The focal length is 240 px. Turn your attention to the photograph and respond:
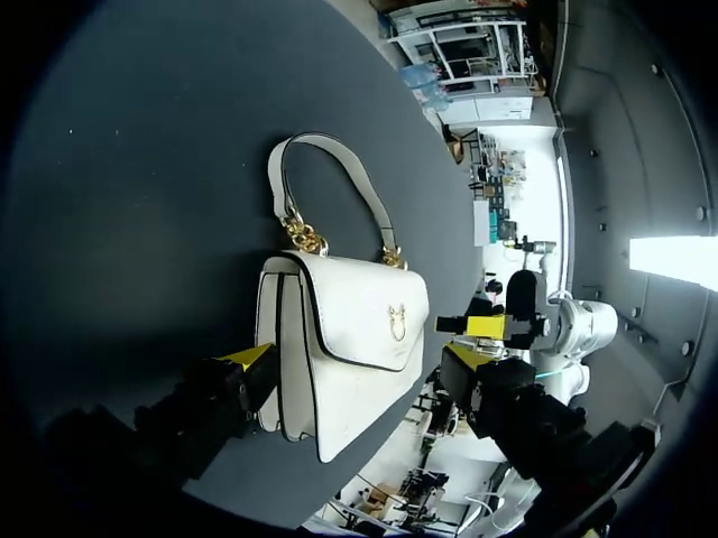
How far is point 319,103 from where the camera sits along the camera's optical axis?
0.183m

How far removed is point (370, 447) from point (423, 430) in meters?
2.794

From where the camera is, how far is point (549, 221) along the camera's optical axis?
4.033 m

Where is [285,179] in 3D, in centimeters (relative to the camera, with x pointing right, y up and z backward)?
(-4.9, 5.8, -14.6)

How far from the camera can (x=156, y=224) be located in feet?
0.287

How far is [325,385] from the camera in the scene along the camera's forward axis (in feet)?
0.405

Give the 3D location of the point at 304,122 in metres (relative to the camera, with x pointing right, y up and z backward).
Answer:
(-0.046, 0.122, -0.171)

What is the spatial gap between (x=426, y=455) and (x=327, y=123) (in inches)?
254.43

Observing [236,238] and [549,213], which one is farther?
[549,213]

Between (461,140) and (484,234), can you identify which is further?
(461,140)

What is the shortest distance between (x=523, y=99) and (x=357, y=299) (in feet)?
16.261

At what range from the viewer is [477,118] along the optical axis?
3.772 meters

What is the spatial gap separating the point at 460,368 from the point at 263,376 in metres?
0.083

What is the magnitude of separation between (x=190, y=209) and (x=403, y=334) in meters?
0.189

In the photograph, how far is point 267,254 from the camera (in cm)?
15.4

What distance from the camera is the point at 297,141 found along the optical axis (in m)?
0.165

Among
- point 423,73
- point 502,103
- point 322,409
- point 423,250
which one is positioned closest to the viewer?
point 322,409

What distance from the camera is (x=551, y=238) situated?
4.046 m

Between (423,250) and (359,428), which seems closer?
(359,428)

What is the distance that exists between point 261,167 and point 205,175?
0.043 metres

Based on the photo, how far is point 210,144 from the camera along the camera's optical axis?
108mm

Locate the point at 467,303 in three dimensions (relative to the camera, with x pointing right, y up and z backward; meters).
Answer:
(0.583, -0.197, -1.176)

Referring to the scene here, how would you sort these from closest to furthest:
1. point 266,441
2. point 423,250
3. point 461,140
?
point 266,441
point 423,250
point 461,140
